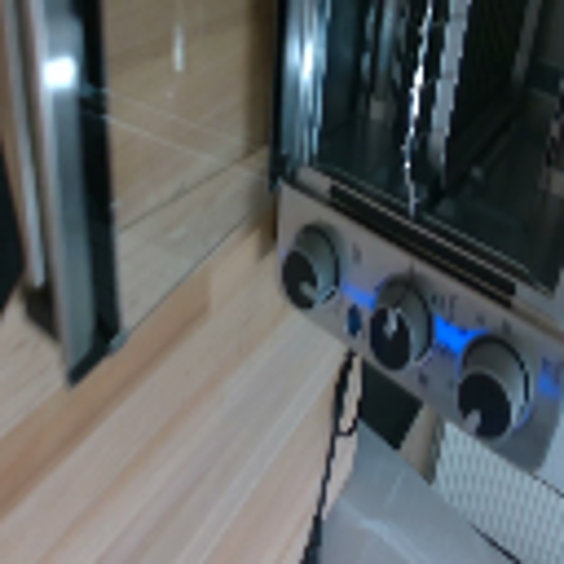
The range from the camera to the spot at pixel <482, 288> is 31.8 cm.
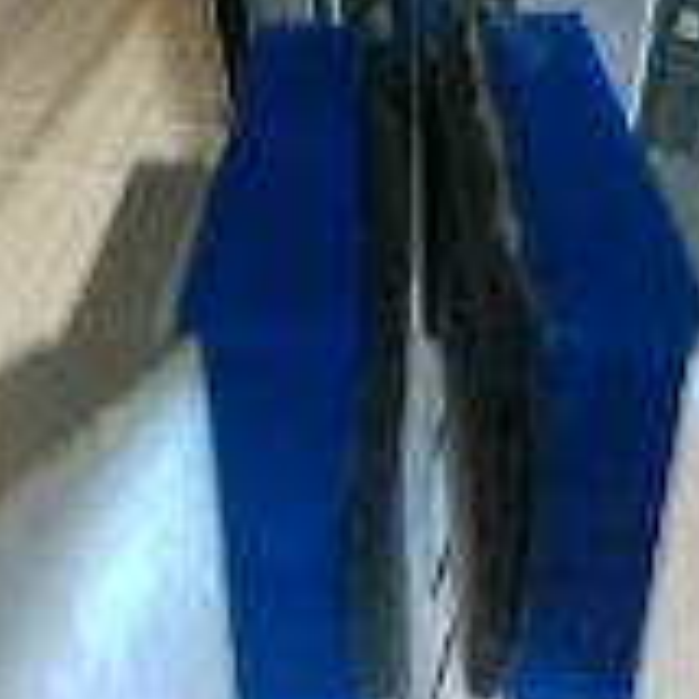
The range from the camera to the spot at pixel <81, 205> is 19.3 cm.
